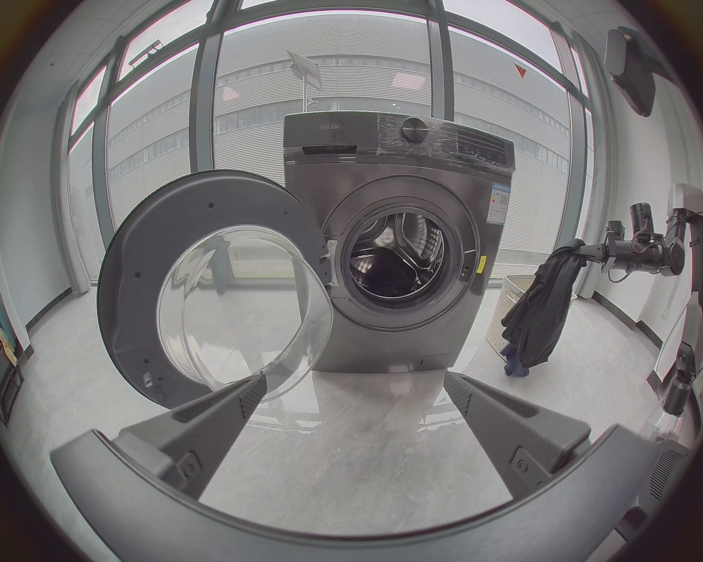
What distance separates pixel (316,305) from the camera? Answer: 359 mm
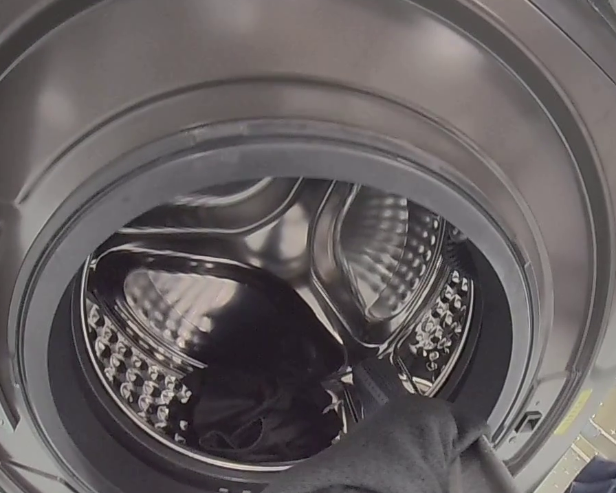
What distance separates pixel (522,346) from the camera? Answer: 203 mm
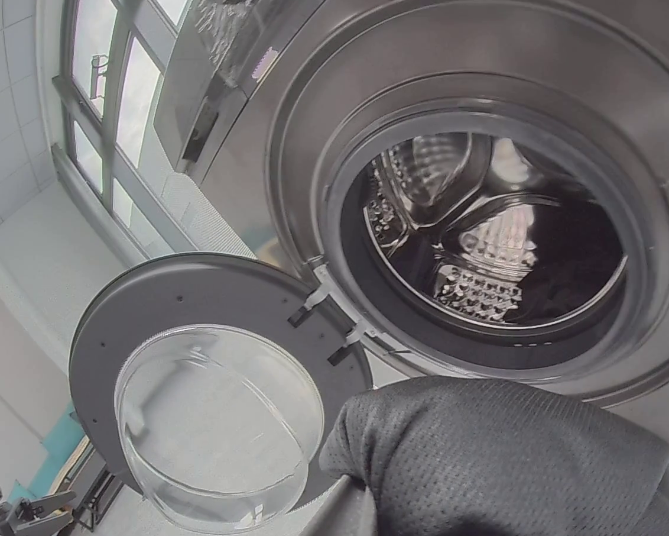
What distance separates pixel (294,393) from the camera? Answer: 390 mm
